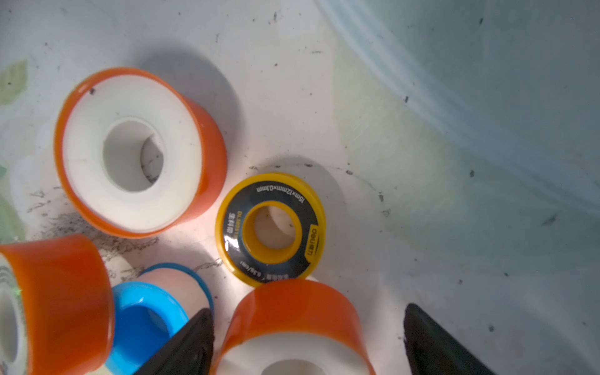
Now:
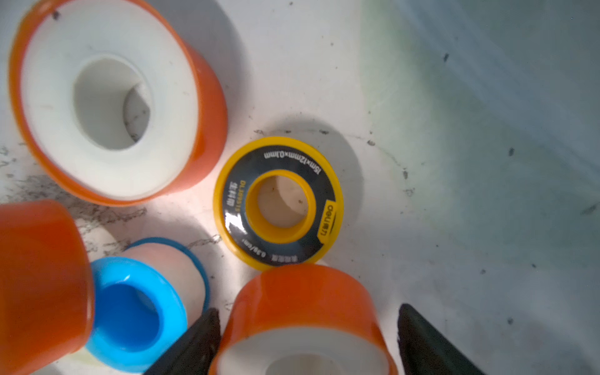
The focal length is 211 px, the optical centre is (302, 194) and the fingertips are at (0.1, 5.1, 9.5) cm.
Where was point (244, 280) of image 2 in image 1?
[242, 297]
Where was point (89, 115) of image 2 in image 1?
[114, 164]
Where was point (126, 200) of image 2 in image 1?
[143, 232]
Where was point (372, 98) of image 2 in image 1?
[347, 135]
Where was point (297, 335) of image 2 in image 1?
[286, 342]
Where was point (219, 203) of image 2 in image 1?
[220, 231]
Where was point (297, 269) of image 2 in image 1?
[287, 283]
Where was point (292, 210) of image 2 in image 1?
[284, 233]
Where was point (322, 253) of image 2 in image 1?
[310, 271]
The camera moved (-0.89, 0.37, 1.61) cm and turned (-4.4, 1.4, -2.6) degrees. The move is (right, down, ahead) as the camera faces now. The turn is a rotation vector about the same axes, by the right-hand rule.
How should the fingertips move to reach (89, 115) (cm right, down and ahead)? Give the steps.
Same point in image 1: (114, 164)
Lens distortion: small, but non-square pixels can throw off triangulation
Estimated depth ≈ 8.8 cm
Right of the camera ≈ -8.9 cm
Down from the camera ≈ -3.1 cm
Offset = (right, down, depth) - fingertips = (-8.9, -3.1, 8.8) - (0.1, 5.1, 9.5) = (-9.0, -8.2, -0.7) cm
If I closed now, would that point be between the fingertips? no
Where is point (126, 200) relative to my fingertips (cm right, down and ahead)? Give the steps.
Same point in image 1: (143, 232)
Lens distortion: small
Corrected for the turn = (143, 232) rotated by (4.4, -1.4, 2.6) degrees = (135, 209)
Shift in x = 135 - 126 = 9 px, too small to triangulate
Estimated depth ≈ 8.8 cm
Right of the camera = (x - centre x) * depth / focal length = (126 - 302) * 8.8 / 211 = -7.3 cm
Down from the camera = (y - centre y) * depth / focal length = (200 - 194) * 8.8 / 211 = 0.3 cm
Offset = (right, down, depth) - fingertips = (-7.3, 0.3, 8.8) - (0.1, 5.1, 9.5) = (-7.4, -4.8, -0.7) cm
If I closed now, would that point be between the fingertips? no
